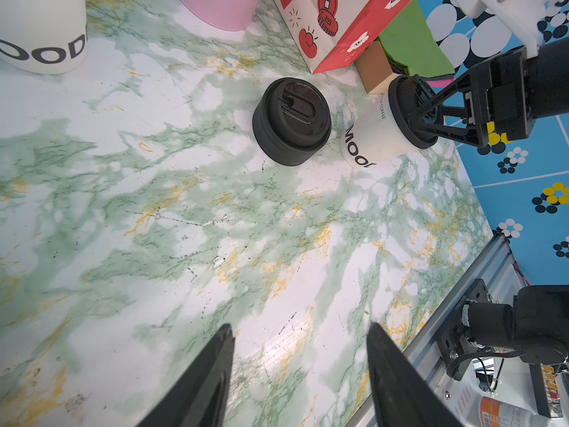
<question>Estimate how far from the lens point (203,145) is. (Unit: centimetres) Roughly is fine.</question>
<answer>Close to 25 cm.</answer>
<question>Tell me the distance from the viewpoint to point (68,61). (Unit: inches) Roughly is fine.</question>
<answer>Roughly 8 in.</answer>
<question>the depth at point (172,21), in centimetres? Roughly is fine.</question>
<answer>Around 26 cm.</answer>
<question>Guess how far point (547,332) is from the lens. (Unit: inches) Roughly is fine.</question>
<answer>It's 11 in away.</answer>
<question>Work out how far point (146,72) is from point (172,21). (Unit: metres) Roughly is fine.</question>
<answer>~0.07 m</answer>
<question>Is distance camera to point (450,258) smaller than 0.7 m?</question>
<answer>Yes</answer>
